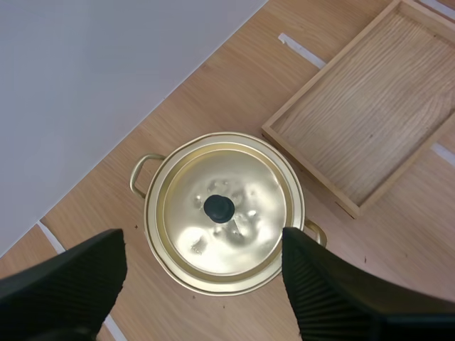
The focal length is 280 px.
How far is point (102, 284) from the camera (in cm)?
9.9
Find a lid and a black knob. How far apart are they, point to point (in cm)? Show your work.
Lid: at (225, 195), depth ≈ 28.9 cm
Black knob: at (218, 207), depth ≈ 26.3 cm
Difference in the image plane ≈ 1.1 cm
Depth difference = 28.9 - 26.3 = 2.6 cm
Straight-line distance = √(difference in the image plane² + depth difference²) = √(1.1² + 2.6²) = 2.8 cm
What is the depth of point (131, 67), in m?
0.334
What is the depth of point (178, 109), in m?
0.411
